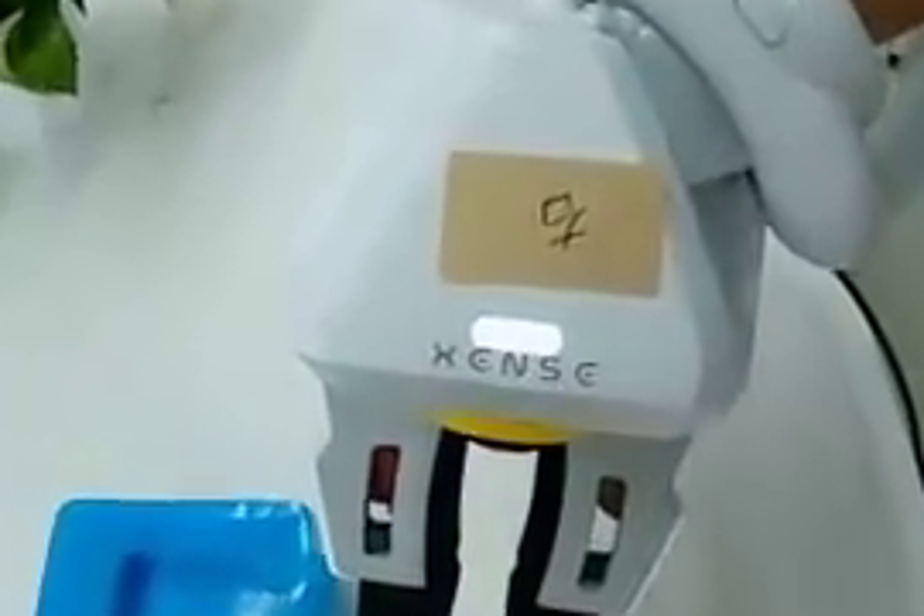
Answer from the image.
How far does the tan sticker extend at its longest? Use a full sentence. Answer: Measured end to end, the tan sticker is approximately 2.6 cm.
Determine the physical width of the tan sticker. Use a full sentence. Answer: The width of the tan sticker is 1.5 cm.
Estimate how far from the lens the tan sticker is. Use a full sentence. Answer: In this image, the depth of the tan sticker is roughly 8.3 cm.
